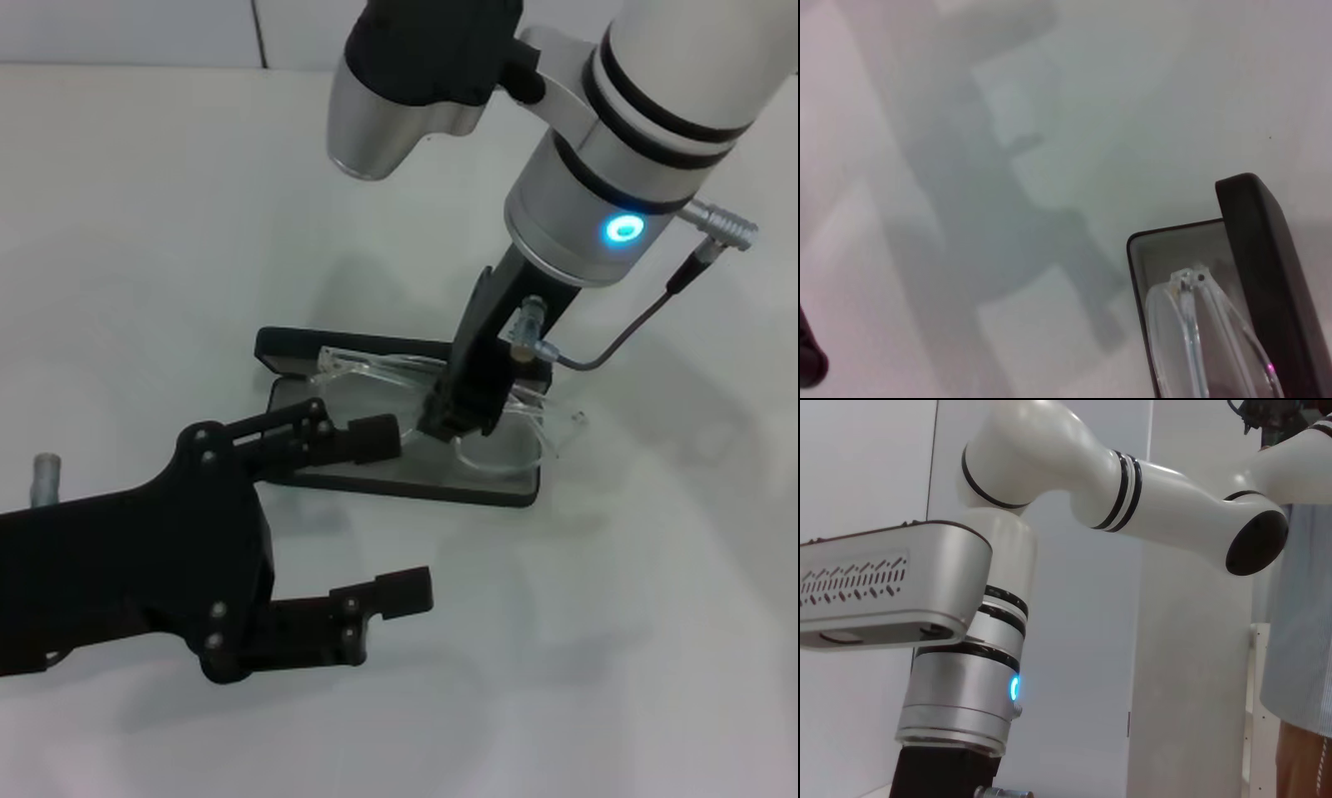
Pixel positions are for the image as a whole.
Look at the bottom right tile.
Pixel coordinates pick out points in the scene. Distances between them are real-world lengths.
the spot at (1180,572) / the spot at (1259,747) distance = 0.68 meters
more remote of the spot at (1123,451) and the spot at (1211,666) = the spot at (1211,666)
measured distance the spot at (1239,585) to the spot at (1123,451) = 1.15 meters
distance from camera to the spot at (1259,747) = 1.77 meters
